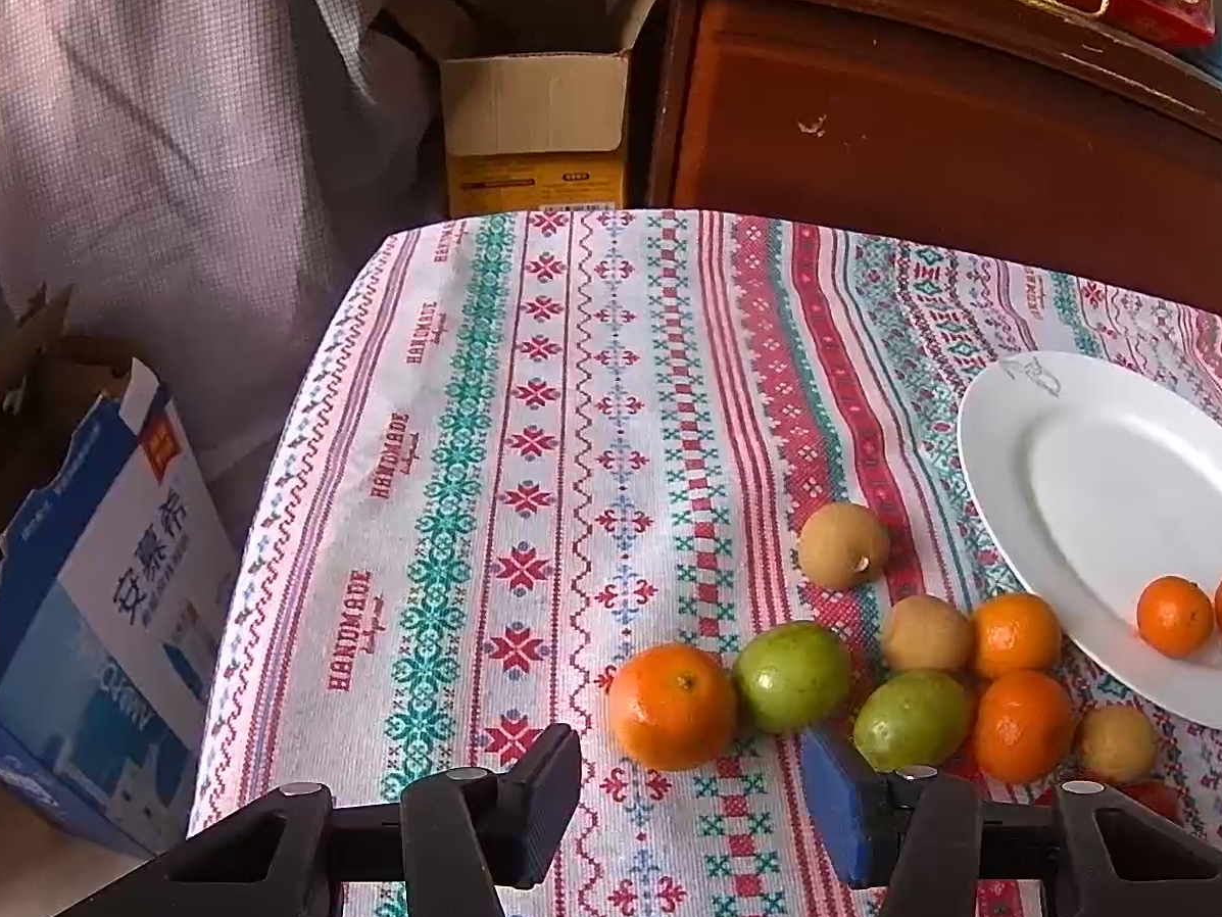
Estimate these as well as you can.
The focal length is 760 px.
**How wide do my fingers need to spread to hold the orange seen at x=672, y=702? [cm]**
About 3.2 cm

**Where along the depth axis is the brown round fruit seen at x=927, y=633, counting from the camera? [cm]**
About 21.6 cm

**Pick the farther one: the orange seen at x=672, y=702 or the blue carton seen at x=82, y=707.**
The blue carton

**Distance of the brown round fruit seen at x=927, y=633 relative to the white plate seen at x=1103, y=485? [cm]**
About 14.6 cm

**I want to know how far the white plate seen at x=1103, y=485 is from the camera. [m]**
About 0.297 m

